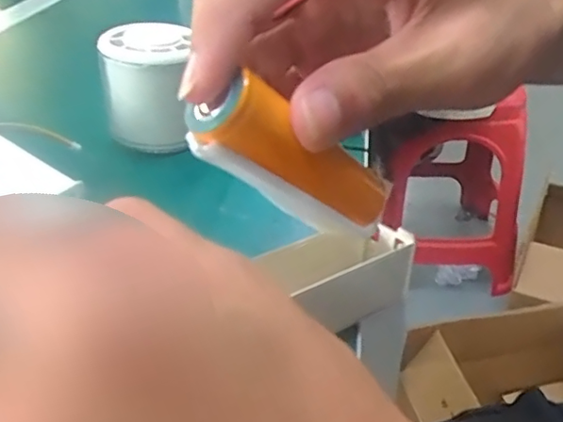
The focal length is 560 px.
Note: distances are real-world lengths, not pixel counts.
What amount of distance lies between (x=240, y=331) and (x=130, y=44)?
0.233 metres

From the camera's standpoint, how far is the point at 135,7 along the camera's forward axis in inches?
31.05

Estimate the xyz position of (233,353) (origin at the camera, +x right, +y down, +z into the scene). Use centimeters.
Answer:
(-0.9, 2.7, 10.6)

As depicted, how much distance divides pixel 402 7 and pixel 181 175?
6.70 inches

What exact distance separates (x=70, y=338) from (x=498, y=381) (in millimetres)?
995

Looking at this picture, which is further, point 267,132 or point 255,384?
point 267,132

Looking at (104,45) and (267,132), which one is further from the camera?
(104,45)

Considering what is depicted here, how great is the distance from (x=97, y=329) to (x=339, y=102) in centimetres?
8.7

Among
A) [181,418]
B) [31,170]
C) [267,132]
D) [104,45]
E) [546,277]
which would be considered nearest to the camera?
[181,418]

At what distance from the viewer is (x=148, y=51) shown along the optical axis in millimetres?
293

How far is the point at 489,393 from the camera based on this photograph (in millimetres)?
962

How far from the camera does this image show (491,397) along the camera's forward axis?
3.152ft

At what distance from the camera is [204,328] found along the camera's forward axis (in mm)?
104

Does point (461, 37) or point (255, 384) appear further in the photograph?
point (461, 37)

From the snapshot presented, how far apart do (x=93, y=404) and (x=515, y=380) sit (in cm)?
100.4

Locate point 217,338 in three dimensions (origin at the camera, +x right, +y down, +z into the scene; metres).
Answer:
(-0.012, 0.024, 0.105)

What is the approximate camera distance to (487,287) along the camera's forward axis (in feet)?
4.159

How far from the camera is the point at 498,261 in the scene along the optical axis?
1249 mm

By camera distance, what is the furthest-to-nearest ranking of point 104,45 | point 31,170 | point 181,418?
point 104,45 → point 31,170 → point 181,418

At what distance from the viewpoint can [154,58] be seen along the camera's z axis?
291 mm

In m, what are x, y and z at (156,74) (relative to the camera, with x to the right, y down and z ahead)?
(-0.066, -0.072, 0.294)

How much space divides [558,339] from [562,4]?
842mm

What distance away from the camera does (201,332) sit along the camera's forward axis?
104 mm
